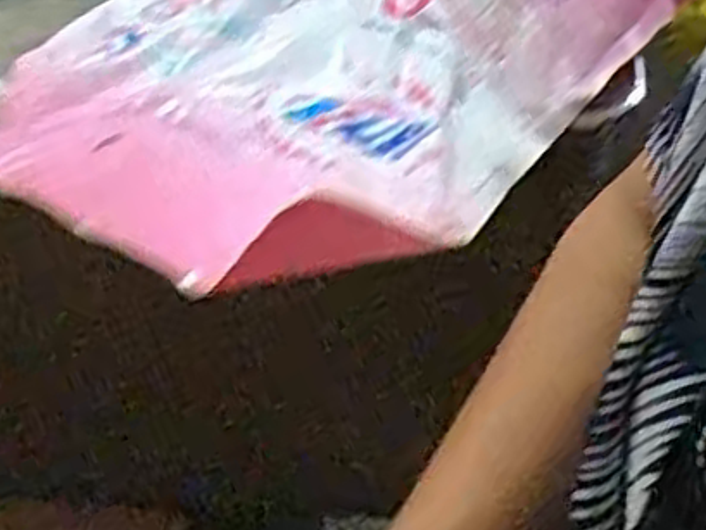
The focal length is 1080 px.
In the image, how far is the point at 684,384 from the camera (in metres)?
0.285

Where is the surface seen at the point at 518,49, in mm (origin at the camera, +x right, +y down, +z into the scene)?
(79, -103, 513)

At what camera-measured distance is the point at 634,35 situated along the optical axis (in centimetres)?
52.3

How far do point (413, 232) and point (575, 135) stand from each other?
13.5 cm

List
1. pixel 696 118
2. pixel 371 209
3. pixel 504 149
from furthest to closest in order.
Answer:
1. pixel 504 149
2. pixel 371 209
3. pixel 696 118

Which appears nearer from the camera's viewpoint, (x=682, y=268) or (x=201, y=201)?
(x=682, y=268)

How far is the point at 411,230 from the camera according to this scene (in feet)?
1.422

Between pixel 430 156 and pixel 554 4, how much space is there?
124 mm

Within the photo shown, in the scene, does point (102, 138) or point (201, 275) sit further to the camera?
point (102, 138)

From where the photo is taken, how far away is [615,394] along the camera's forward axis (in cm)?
30.6

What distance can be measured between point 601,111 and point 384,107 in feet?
0.407

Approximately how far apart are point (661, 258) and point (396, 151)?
18.7cm

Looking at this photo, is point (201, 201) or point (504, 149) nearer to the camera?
point (201, 201)

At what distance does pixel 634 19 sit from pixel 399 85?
0.431ft

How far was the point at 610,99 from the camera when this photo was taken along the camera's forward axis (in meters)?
0.534

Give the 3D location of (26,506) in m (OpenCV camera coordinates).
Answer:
(-0.282, 0.208, 0.943)

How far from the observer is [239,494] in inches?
36.76

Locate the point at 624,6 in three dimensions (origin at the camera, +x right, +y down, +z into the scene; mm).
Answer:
(132, -126, 525)

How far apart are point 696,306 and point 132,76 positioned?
1.011 feet

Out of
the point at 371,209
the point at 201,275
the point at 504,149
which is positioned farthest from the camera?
the point at 504,149

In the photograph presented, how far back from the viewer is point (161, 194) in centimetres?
44.0

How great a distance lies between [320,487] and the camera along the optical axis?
94.0 cm

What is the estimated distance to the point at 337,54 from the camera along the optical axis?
48.8 cm
